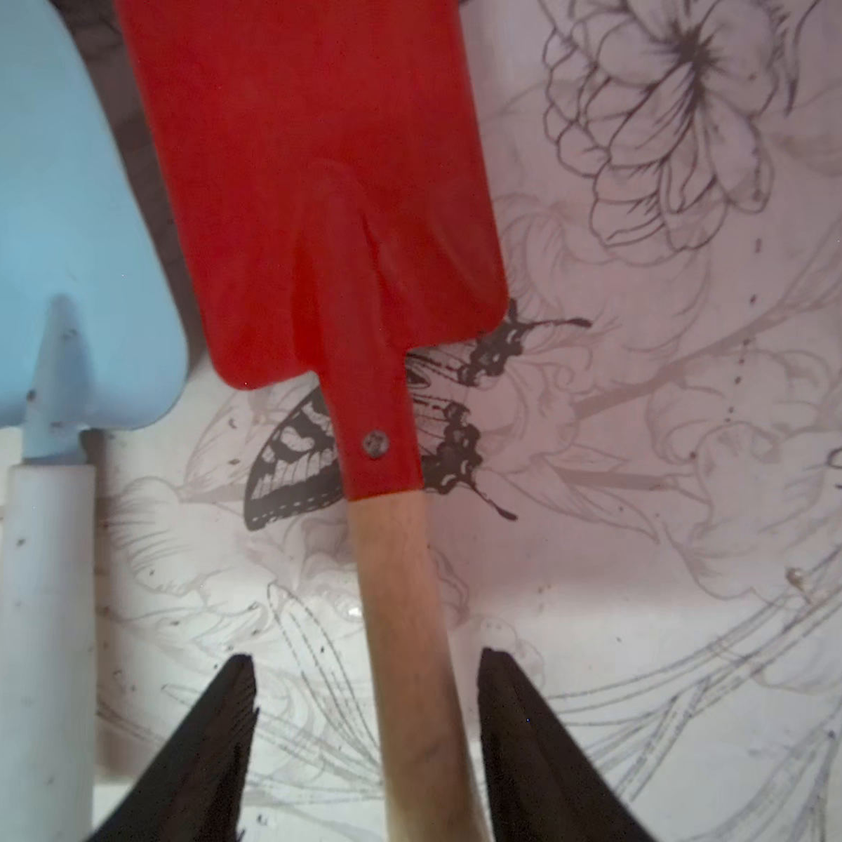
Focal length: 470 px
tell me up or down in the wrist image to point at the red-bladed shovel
Shift up, then it points at the red-bladed shovel.

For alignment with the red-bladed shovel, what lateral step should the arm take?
About 1.3 centimeters to the left.

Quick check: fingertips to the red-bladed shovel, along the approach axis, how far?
Around 5.1 centimeters forward.

